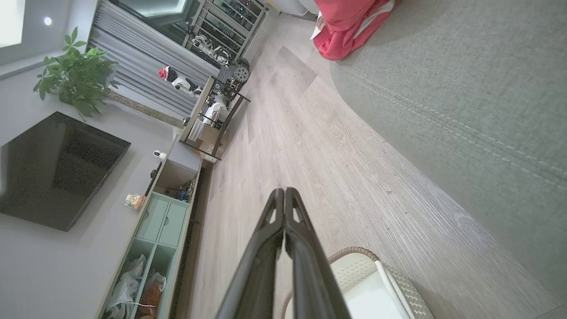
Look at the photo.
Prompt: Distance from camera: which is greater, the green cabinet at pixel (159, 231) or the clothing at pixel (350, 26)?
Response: The green cabinet.

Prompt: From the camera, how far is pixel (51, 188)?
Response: Approx. 1.70 meters.

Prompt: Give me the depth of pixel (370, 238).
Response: Approx. 0.59 meters.

